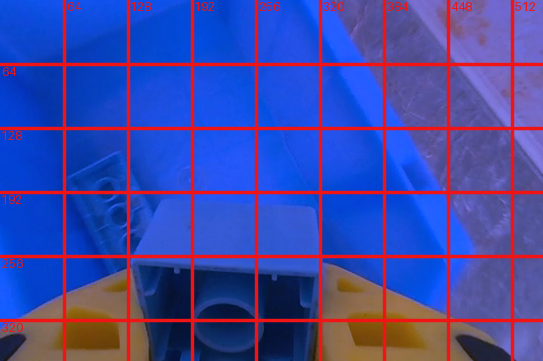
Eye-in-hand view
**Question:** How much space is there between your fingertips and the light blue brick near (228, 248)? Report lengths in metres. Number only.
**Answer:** 0.029

